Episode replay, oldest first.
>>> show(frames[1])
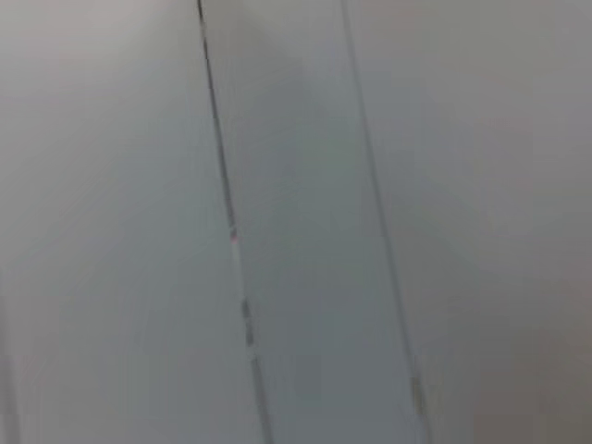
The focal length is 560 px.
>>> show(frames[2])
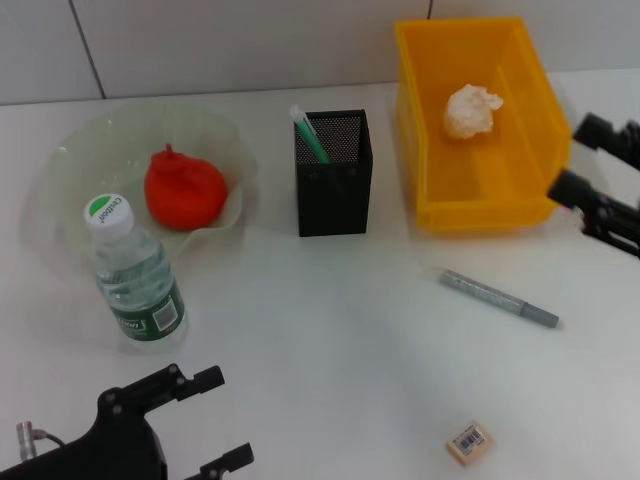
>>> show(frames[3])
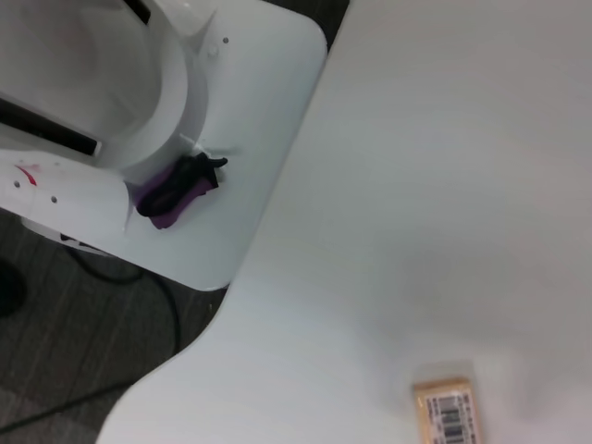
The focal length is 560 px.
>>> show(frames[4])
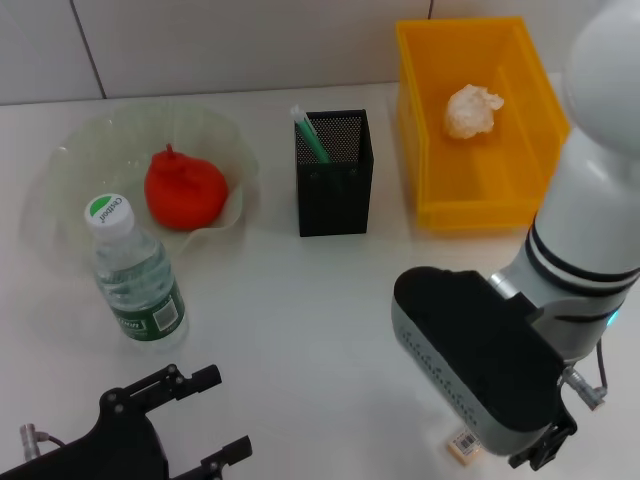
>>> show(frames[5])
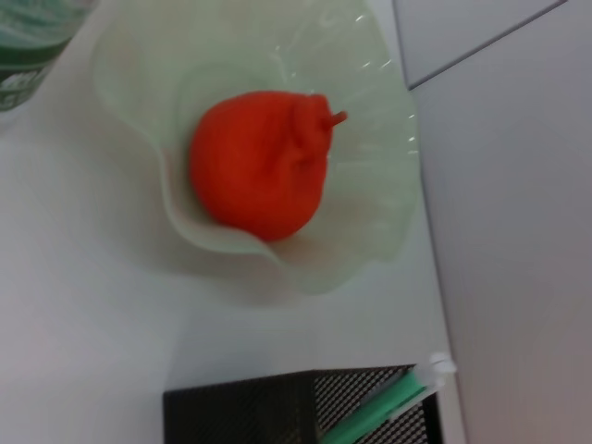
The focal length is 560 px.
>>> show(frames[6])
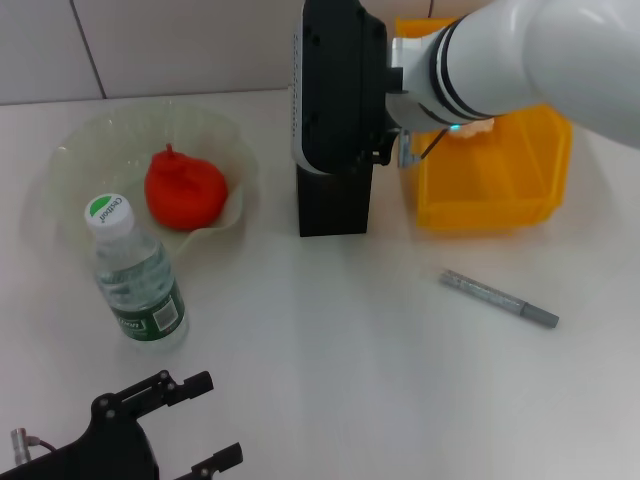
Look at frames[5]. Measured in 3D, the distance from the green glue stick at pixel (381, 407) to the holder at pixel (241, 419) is 60 mm.
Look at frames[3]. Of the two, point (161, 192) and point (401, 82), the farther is point (161, 192).
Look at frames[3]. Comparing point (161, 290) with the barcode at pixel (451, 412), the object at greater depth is point (161, 290).
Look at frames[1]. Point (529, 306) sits 568 mm from the camera.
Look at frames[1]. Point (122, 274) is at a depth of 934 mm.
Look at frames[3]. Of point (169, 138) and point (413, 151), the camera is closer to point (413, 151).
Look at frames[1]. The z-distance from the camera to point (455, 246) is 640 mm.
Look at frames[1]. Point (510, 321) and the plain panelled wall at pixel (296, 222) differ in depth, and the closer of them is point (510, 321).
